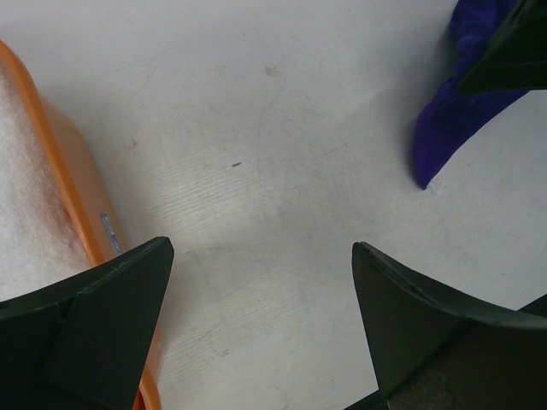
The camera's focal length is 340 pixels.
What distance separates the orange basket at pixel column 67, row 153 from the camera?
A. 37.4 centimetres B. 26.0 centimetres
B

Compute the distance between the fingertips and the dark purple towel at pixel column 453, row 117.
A. 39.8 centimetres B. 146.8 centimetres C. 76.4 centimetres D. 20.7 centimetres
A

Determine whether the orange basket is positioned to the right of the gripper in the frame.
A. Yes B. No
B

